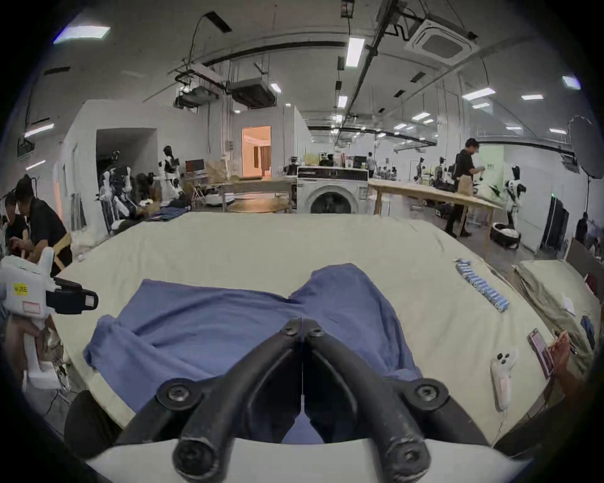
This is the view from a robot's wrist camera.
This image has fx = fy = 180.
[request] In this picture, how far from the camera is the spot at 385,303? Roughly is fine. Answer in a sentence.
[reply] The spot at 385,303 appears at a camera distance of 34 centimeters.
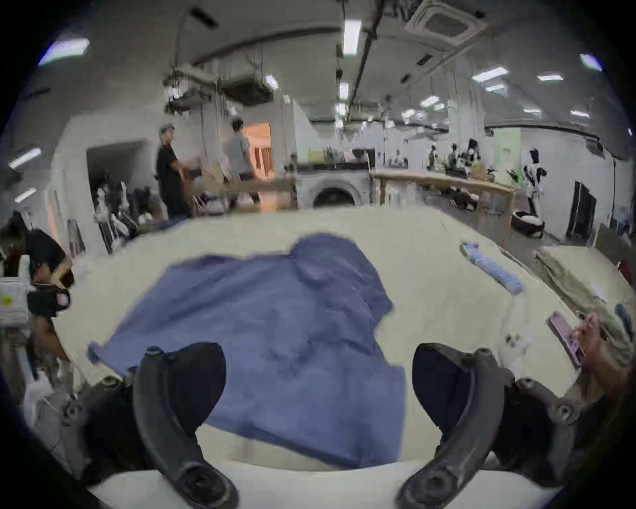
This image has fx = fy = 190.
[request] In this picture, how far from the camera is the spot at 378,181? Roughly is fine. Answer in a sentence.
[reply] The spot at 378,181 appears at a camera distance of 143 centimeters.
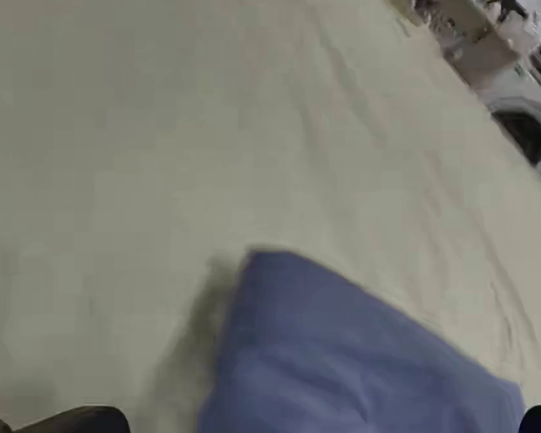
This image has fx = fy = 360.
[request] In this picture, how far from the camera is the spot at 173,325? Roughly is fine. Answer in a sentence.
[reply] The spot at 173,325 appears at a camera distance of 16 centimeters.
